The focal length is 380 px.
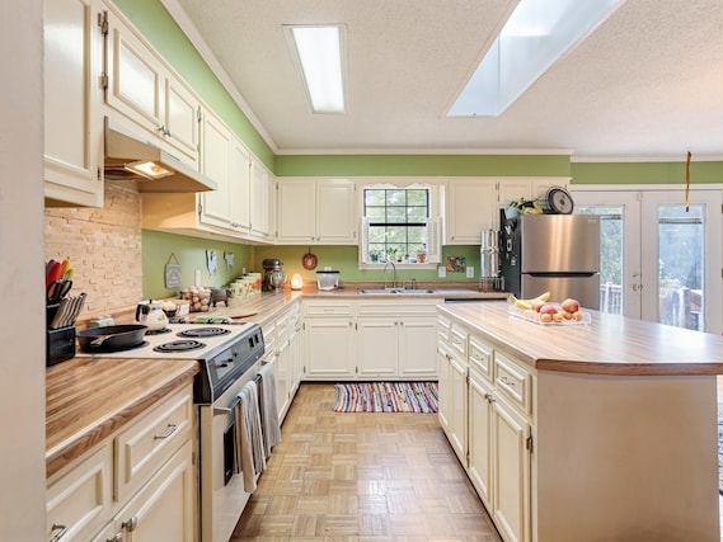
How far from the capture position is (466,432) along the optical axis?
201 centimetres

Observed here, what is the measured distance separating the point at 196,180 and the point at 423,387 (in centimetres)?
280

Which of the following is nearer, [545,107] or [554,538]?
[554,538]

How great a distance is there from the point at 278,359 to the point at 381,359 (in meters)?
1.41

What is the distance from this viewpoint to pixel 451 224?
13.7 feet

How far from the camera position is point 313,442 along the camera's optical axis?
254 cm

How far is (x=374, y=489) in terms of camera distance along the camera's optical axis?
2.02 meters

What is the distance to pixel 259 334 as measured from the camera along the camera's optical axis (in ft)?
6.30

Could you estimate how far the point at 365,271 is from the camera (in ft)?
14.4

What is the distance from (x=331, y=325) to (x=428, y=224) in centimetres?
161

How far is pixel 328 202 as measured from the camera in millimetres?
4135

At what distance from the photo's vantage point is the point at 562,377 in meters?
1.24

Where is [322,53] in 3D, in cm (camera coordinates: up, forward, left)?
(139, 241, 25)

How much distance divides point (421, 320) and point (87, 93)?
10.1 ft

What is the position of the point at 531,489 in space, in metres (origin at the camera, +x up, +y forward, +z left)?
(-0.73, 1.28, -0.57)

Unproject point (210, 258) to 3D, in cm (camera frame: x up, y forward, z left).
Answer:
(10, 299, 121)

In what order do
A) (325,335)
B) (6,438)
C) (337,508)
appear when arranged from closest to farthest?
1. (6,438)
2. (337,508)
3. (325,335)

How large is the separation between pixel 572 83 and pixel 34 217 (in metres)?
3.20

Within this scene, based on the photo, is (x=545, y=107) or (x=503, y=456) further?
(x=545, y=107)

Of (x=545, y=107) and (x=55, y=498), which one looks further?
(x=545, y=107)

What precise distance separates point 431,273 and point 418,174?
114 cm

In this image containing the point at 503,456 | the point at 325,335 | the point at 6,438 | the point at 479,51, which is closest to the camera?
the point at 6,438

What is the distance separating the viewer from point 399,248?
4.48 metres
